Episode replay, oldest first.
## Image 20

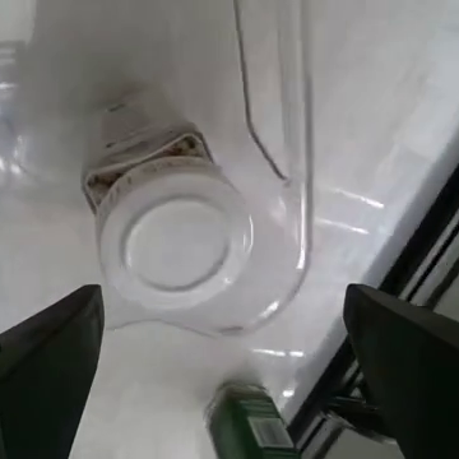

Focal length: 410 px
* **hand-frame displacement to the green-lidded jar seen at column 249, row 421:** 3 centimetres to the right; 17 centimetres down; 13 centimetres forward.
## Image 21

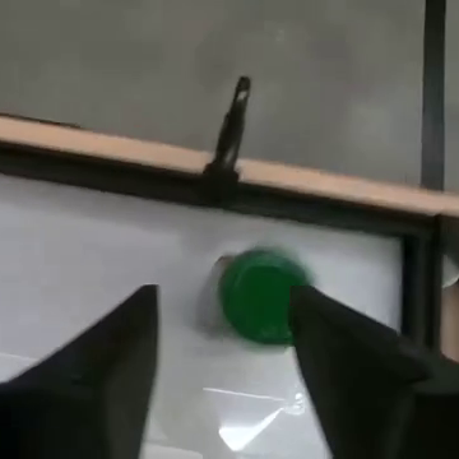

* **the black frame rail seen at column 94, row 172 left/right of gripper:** Left.
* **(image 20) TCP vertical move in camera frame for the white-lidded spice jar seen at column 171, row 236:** Up.
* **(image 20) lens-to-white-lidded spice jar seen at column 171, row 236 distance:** 11 centimetres.
